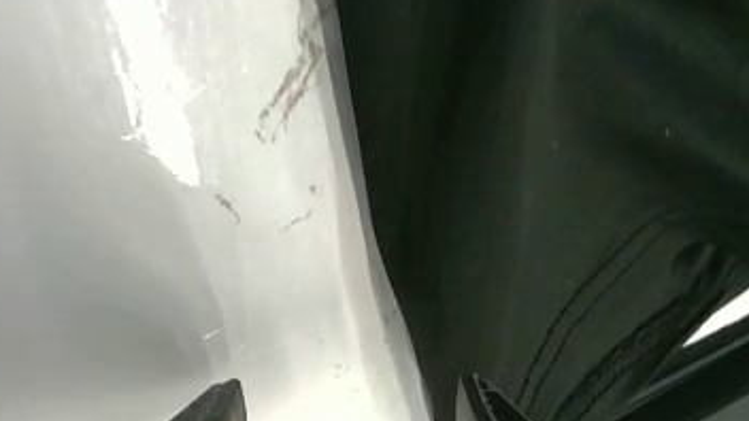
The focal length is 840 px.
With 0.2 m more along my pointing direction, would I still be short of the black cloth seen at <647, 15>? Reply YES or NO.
NO
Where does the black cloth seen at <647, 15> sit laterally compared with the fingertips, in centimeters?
6.0 cm to the right
